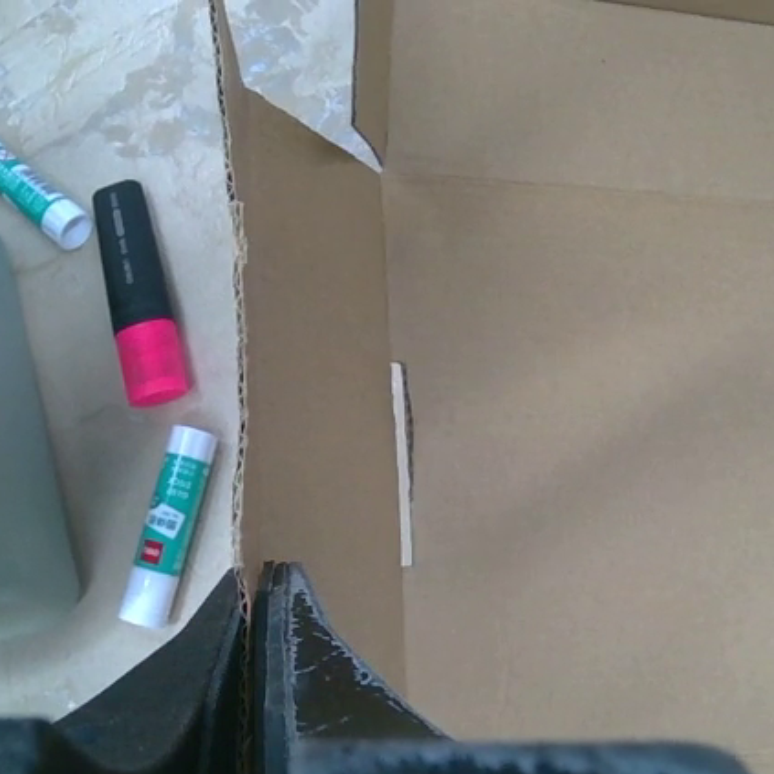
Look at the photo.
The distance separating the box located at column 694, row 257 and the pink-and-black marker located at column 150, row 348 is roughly 210 millimeters.
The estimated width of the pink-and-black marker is 27 millimeters.
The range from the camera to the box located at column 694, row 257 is 262 millimeters.
